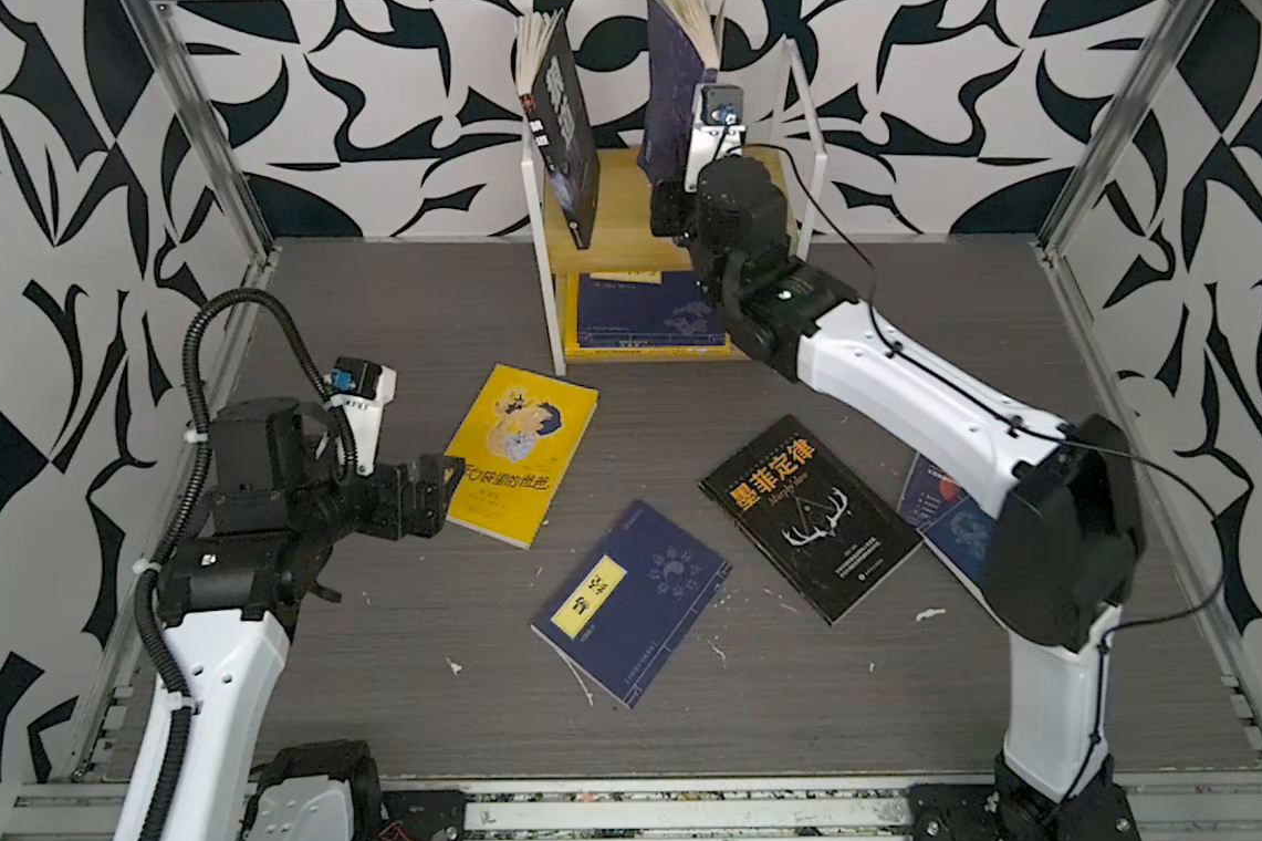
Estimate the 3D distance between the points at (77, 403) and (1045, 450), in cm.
90.6
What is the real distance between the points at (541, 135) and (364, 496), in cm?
37.8
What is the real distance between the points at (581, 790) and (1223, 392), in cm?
81.7
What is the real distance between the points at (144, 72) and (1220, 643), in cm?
139.7
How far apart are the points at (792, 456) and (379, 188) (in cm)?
69.3
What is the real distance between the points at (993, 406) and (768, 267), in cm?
19.8
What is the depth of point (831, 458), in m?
0.987
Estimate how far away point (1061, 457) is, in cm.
52.0
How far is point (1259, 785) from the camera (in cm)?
79.4
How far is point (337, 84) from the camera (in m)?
1.088
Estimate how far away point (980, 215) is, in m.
1.248
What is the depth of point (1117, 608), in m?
0.553
